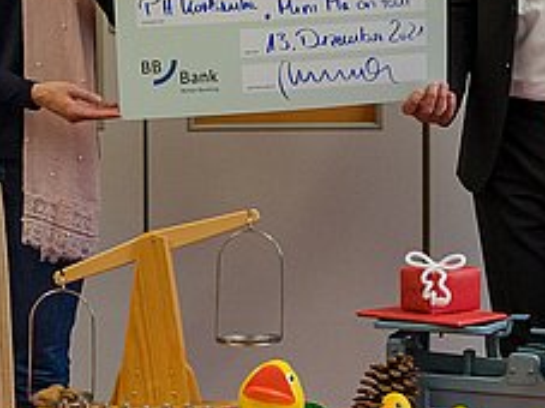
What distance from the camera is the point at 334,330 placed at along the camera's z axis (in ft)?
12.7

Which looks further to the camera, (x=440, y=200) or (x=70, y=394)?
(x=440, y=200)

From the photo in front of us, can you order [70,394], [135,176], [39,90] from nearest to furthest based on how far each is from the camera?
[70,394] → [39,90] → [135,176]

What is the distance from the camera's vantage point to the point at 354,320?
390 cm

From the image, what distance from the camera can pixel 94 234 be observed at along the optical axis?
325 centimetres

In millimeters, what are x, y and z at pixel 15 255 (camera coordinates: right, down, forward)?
(-459, 93, 3184)

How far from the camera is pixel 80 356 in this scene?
3851mm

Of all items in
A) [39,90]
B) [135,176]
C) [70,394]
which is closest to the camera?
[70,394]

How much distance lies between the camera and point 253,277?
3.83 meters

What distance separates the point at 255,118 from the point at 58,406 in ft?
4.98

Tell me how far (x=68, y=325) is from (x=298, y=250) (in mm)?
819

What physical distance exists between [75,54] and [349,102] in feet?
1.93

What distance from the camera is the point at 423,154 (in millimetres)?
3877

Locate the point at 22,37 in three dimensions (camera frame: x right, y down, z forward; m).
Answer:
(-0.44, -0.30, 3.17)

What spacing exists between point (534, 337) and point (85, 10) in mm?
1176

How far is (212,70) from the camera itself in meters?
2.78

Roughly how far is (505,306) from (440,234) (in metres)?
0.74

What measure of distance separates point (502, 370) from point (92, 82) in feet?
3.86

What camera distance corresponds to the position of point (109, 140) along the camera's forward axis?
12.5 feet

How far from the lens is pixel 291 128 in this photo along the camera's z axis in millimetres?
3840

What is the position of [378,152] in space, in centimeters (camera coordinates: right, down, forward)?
(22, -11, 386)

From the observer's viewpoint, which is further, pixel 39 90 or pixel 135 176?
pixel 135 176
